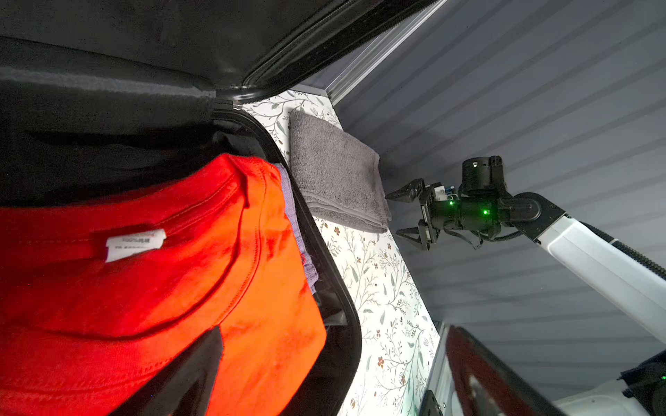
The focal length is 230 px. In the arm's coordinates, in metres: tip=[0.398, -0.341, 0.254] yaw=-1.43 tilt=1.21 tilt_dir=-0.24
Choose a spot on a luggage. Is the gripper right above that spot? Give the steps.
Luggage: at (130, 72)
Going straight down, the gripper lands at: (222, 356)
Error right in the image ≈ -0.119 m
Error up in the image ≈ 0.175 m
Image right, in the arm's axes = (cos(yaw), sin(yaw)) = (cos(-1.43), sin(-1.43)) = (0.140, -0.990)
Image up, in the arm's axes = (-sin(yaw), cos(yaw)) = (0.990, 0.140)
Move = error right * image right + error up * image up = -0.119 * (0.140, -0.990) + 0.175 * (0.990, 0.140) = (0.157, 0.142) m
Target = tip + move = (0.398, -0.341) + (0.157, 0.142) = (0.555, -0.199) m
Distance to move = sqrt(0.157^2 + 0.142^2) = 0.212 m
Lined up (within 0.02 m)? 0.212 >= 0.02, so no
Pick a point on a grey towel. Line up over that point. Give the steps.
Grey towel: at (334, 163)
Going straight down, the gripper lands at: (222, 356)
Error right in the image ≈ 0.192 m
Error up in the image ≈ 0.348 m
Image right, in the arm's axes = (cos(yaw), sin(yaw)) = (cos(-1.43), sin(-1.43)) = (0.140, -0.990)
Image up, in the arm's axes = (-sin(yaw), cos(yaw)) = (0.990, 0.140)
Move = error right * image right + error up * image up = 0.192 * (0.140, -0.990) + 0.348 * (0.990, 0.140) = (0.371, -0.141) m
Target = tip + move = (0.398, -0.341) + (0.371, -0.141) = (0.769, -0.482) m
Distance to move = sqrt(0.371^2 + (-0.141)^2) = 0.397 m
Lined up to begin with (within 0.02 m)? 0.397 >= 0.02, so no
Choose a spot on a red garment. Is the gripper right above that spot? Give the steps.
Red garment: at (98, 322)
Going straight down, the gripper lands at: (222, 356)
Error right in the image ≈ -0.070 m
Error up in the image ≈ 0.013 m
Image right, in the arm's axes = (cos(yaw), sin(yaw)) = (cos(-1.43), sin(-1.43)) = (0.140, -0.990)
Image up, in the arm's axes = (-sin(yaw), cos(yaw)) = (0.990, 0.140)
Move = error right * image right + error up * image up = -0.070 * (0.140, -0.990) + 0.013 * (0.990, 0.140) = (0.003, 0.071) m
Target = tip + move = (0.398, -0.341) + (0.003, 0.071) = (0.401, -0.270) m
Distance to move = sqrt(0.003^2 + 0.071^2) = 0.071 m
Lined up (within 0.02 m)? 0.071 >= 0.02, so no
